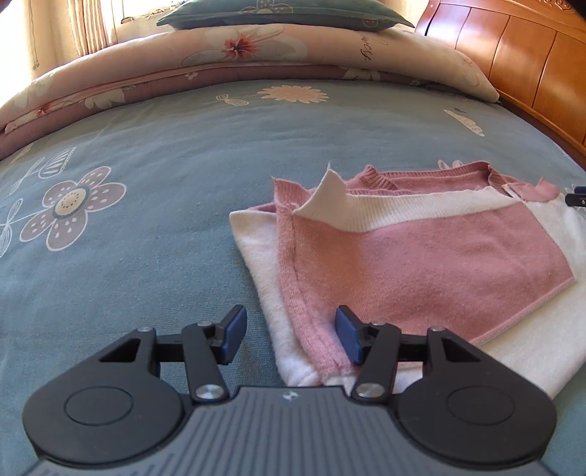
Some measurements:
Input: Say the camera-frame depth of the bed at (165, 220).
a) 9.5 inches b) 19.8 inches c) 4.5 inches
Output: a
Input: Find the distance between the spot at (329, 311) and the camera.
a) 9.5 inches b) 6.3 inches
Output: b
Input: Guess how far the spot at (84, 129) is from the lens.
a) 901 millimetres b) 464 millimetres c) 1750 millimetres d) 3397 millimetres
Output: b
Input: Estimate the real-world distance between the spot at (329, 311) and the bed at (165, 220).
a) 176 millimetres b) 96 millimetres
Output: a
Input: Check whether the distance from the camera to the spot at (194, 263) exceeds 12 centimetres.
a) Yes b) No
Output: a
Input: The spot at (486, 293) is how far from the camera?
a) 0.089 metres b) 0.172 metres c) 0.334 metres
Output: b
